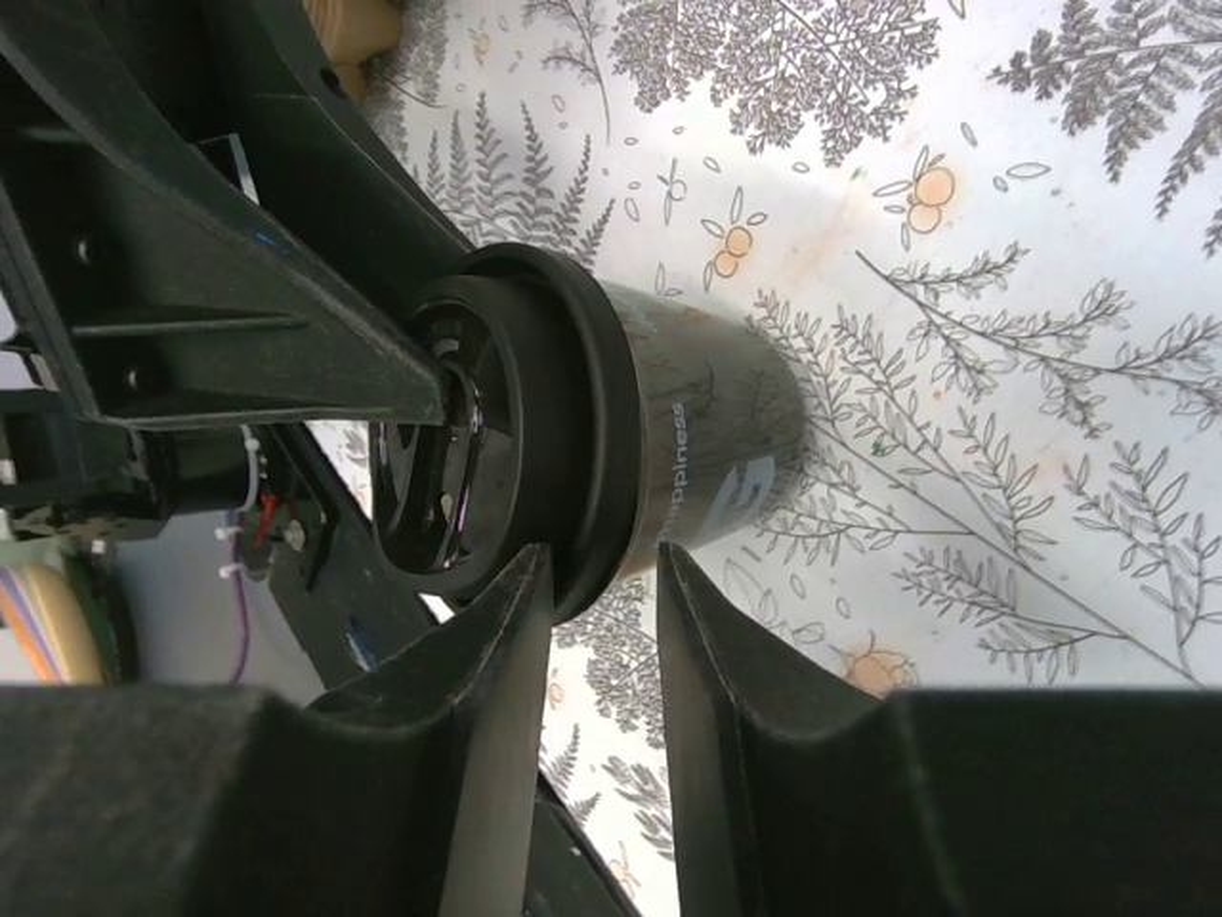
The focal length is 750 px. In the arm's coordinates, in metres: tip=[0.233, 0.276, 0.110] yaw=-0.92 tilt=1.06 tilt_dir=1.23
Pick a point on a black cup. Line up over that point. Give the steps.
Black cup: at (625, 421)
Where the gripper would land: (607, 562)
Gap right in the picture ≈ 0.004 m
Gap up in the picture ≈ 0.028 m
Picture right, in the arm's axes = (cos(yaw), sin(yaw)) = (cos(-0.92), sin(-0.92)) = (0.606, -0.796)
Picture up, in the arm's axes = (-sin(yaw), cos(yaw)) = (0.796, 0.606)
Move = gap right × picture right + gap up × picture up = 0.004 × (0.606, -0.796) + 0.028 × (0.796, 0.606) = (0.025, 0.014) m
New position = tip + move = (0.233, 0.276) + (0.025, 0.014) = (0.258, 0.290) m
Length of the move = √(0.025² + 0.014²) = 0.029 m
Lined up before moving (within 0.02 m)? 0.029 ≥ 0.02, so no
